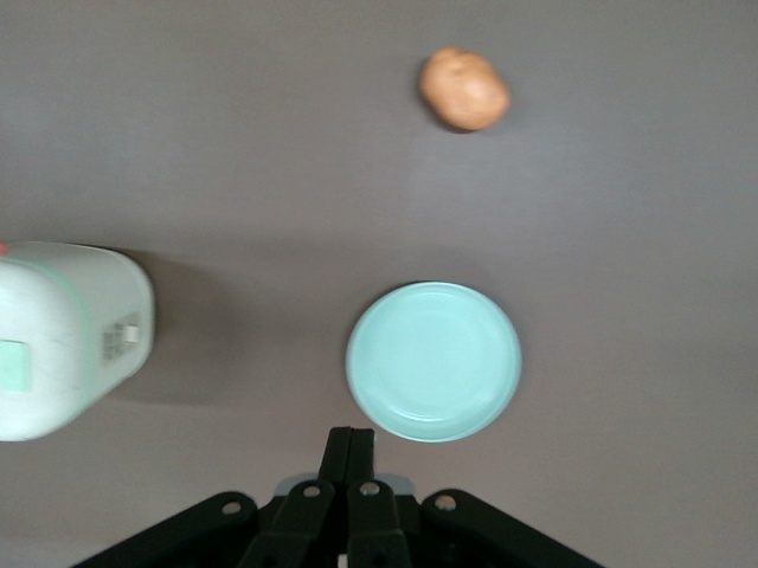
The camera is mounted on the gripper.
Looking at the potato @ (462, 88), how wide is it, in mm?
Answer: 70 mm
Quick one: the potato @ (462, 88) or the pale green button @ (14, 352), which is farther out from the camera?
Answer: the potato
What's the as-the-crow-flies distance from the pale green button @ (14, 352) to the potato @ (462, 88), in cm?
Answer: 46.4 cm
